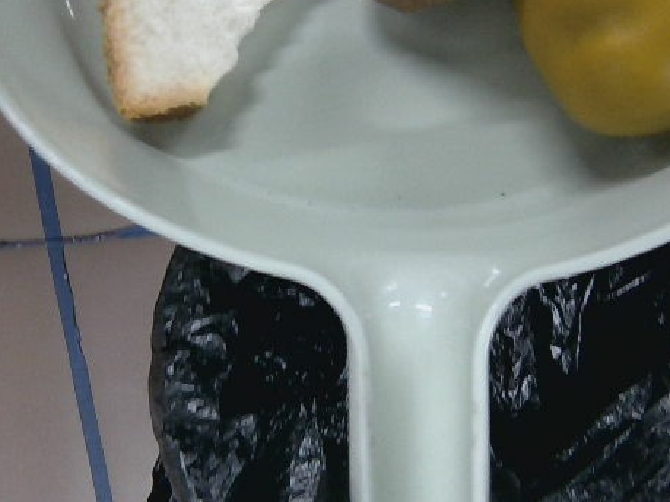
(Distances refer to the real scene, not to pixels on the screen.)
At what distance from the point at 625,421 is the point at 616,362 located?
2.7 centimetres

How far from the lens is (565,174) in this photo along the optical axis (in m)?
0.188

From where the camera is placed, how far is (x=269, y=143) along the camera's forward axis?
19.2 cm

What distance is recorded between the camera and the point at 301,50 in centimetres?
19.5

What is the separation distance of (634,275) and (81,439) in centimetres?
35.4

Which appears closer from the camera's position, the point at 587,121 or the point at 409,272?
the point at 409,272

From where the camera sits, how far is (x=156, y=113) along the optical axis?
0.589ft

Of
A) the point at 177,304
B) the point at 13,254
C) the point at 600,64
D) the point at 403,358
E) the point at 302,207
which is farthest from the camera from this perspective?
the point at 13,254

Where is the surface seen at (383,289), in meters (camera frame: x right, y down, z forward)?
(0.010, 0.008, 0.146)

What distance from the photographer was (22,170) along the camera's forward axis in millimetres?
424

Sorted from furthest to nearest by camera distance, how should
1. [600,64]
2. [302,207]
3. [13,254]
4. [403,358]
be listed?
1. [13,254]
2. [302,207]
3. [600,64]
4. [403,358]

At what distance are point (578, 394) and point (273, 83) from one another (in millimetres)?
209

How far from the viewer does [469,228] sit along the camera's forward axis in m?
0.175

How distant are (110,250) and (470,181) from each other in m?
0.299

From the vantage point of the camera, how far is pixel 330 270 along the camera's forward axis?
0.149 m

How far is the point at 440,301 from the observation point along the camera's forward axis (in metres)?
0.144

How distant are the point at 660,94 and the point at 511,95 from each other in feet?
0.155

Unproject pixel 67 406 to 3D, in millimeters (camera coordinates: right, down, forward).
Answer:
(-173, 101, 446)

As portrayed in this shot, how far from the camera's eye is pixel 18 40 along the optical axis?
0.522 ft

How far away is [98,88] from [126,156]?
0.091ft

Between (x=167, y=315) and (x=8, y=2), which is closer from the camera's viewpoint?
(x=8, y=2)

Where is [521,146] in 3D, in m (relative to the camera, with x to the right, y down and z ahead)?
(0.053, -0.030, 0.193)

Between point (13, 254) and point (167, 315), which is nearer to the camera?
point (167, 315)
